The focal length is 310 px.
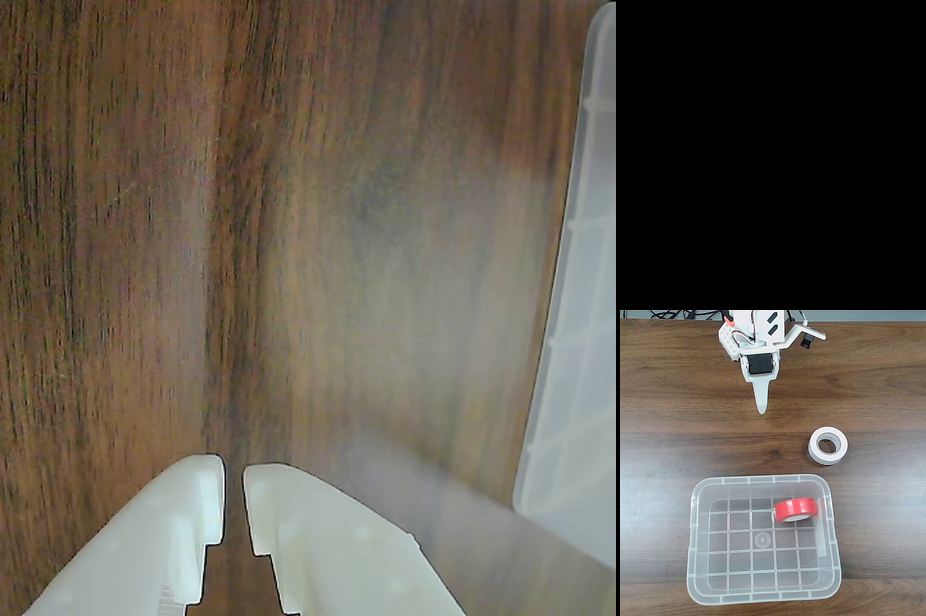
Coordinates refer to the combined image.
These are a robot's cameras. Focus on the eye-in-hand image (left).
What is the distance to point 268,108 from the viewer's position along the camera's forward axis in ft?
0.399

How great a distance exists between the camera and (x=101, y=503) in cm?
13.0

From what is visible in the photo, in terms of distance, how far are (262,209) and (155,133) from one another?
0.044m

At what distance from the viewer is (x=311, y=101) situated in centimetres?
12.6

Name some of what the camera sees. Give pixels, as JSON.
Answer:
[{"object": "box", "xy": [606, 424]}]

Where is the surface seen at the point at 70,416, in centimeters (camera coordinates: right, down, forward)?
(-8.9, 4.1, 12.0)

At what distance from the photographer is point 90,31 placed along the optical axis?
0.100 m

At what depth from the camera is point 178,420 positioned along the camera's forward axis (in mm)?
133

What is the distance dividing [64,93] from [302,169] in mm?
82

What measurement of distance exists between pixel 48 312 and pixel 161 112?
0.261 feet

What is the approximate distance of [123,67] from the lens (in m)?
0.105

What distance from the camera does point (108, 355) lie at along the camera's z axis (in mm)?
120

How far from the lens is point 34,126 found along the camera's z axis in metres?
0.100

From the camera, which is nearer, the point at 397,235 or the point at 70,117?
the point at 70,117

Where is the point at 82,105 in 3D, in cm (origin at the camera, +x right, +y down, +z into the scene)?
(-7.3, -6.6, 10.3)

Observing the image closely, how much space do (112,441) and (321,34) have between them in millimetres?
180
